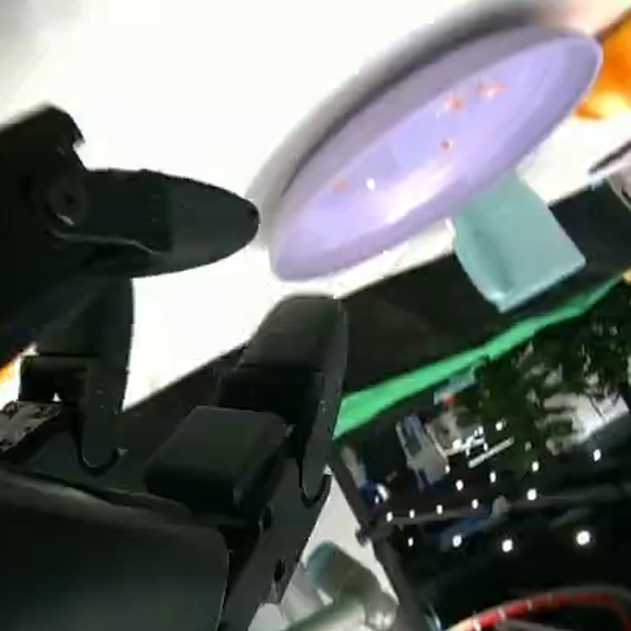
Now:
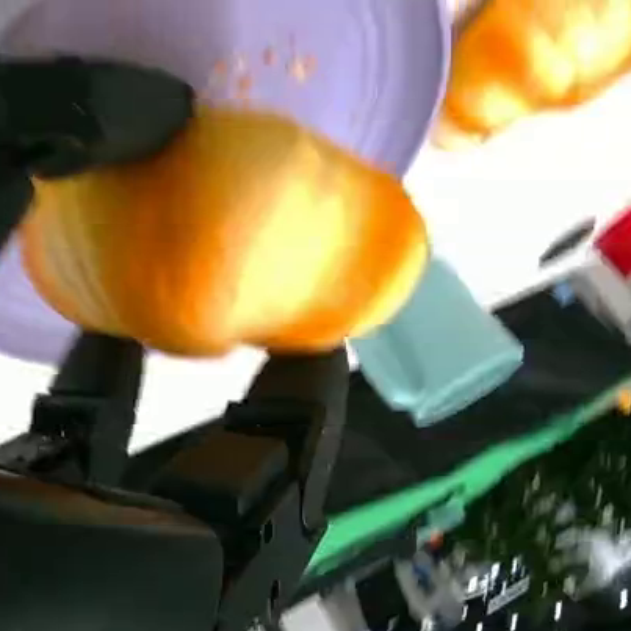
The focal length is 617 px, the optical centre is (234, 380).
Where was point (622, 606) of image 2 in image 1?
[595, 463]
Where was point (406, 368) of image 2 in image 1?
[497, 269]
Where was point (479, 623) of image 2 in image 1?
[459, 480]
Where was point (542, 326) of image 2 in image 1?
[571, 214]
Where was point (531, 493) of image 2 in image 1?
[523, 361]
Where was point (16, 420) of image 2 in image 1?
[218, 312]
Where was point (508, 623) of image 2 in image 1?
[490, 475]
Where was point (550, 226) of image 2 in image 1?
[606, 144]
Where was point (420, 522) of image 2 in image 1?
[441, 387]
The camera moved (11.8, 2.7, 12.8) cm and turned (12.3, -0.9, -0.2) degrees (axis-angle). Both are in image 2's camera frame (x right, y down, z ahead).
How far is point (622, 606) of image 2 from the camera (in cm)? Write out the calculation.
Match in image 1: (595, 463)
Lens distortion: small
With the camera's turn undone = (595, 463) rotated by (-12.3, 0.9, 0.2) degrees = (628, 607)
Parallax in x = 628 - 622 = 6 px, too small to triangulate
Estimated depth ≈ 411.8 cm
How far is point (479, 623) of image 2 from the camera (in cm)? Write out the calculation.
Match in image 1: (459, 480)
Lens distortion: small
With the camera's turn undone = (459, 480) rotated by (-12.3, 0.9, 0.2) degrees = (484, 625)
Parallax in x = 484 - 479 = 5 px, too small to triangulate
Estimated depth ≈ 450.3 cm
